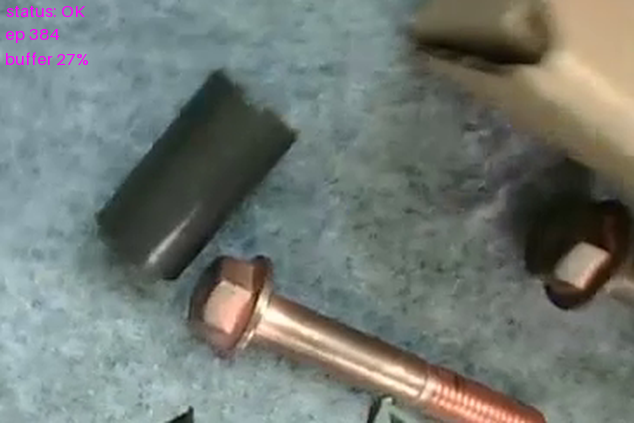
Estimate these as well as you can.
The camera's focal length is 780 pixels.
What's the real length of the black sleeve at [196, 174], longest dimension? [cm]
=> 3.4cm
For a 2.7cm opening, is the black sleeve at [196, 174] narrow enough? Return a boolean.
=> True
